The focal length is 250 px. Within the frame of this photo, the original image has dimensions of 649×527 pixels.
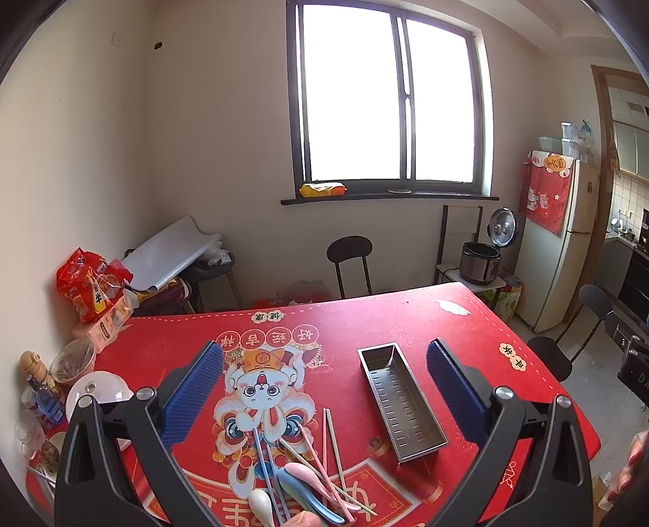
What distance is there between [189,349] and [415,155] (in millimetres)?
1616

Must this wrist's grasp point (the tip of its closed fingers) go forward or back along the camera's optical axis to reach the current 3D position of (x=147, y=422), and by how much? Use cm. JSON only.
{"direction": "back", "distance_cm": 7.8}

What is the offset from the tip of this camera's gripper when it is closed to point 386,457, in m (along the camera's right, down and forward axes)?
(0.114, 0.300, 0.212)

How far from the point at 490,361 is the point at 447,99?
5.636 ft

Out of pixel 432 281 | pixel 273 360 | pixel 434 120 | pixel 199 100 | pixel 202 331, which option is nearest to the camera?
pixel 273 360

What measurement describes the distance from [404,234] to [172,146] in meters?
1.523

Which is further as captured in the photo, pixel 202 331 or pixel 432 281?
pixel 432 281

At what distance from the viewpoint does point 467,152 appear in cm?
151.1

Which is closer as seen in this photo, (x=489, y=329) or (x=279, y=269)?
(x=489, y=329)

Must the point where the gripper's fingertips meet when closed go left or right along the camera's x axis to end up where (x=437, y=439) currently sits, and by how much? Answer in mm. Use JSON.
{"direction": "right", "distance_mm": 209}

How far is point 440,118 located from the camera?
4.504 feet

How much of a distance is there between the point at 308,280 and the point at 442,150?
1.312 meters

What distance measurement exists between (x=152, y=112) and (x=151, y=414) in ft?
5.299

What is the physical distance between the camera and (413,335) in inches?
25.01

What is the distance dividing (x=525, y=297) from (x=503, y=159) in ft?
3.664

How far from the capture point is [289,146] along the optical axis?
123.4 cm

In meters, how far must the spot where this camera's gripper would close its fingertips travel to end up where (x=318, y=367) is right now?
0.472

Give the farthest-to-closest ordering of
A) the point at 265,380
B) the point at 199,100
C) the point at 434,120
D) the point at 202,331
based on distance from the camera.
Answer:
1. the point at 434,120
2. the point at 199,100
3. the point at 202,331
4. the point at 265,380

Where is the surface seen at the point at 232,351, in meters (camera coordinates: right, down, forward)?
(-0.240, 0.217, 0.611)

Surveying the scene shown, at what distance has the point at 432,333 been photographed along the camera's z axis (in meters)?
0.634

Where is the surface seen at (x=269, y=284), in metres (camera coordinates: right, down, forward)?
(-0.332, 0.091, 1.527)

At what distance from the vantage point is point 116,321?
2.126 feet

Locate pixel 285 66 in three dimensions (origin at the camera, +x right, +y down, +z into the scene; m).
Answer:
(-0.203, -1.118, 1.028)

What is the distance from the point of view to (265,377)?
53.4 centimetres

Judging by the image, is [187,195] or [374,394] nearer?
[374,394]

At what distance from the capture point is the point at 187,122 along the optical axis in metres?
1.060

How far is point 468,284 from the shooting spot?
1.402 metres
